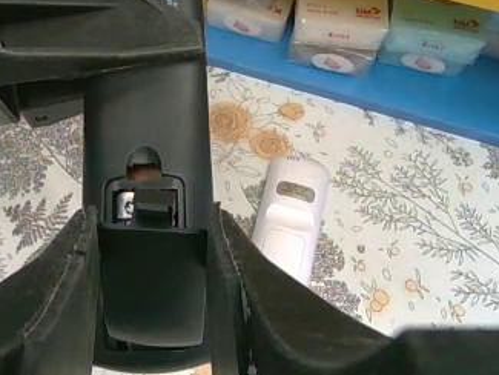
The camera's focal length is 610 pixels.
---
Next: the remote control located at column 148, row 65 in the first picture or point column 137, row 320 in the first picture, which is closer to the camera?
Point column 137, row 320 in the first picture.
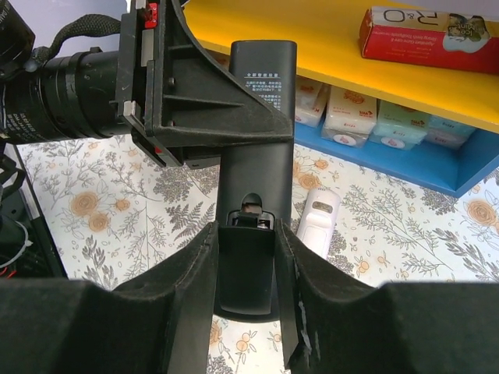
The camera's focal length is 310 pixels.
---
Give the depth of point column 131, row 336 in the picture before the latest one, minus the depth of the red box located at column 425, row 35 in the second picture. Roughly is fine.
-7 inches.
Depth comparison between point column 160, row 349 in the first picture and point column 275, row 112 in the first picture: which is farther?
Point column 275, row 112 in the first picture.
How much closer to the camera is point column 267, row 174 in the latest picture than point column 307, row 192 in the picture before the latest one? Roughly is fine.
10 inches.
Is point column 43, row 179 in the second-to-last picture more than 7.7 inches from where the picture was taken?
Yes.
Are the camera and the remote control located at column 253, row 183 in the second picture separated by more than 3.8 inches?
Yes.
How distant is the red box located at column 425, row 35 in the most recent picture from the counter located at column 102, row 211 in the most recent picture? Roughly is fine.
~19 inches.
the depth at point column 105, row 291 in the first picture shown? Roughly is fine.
~6 inches.
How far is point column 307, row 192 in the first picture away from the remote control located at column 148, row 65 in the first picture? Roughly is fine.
~10 inches.
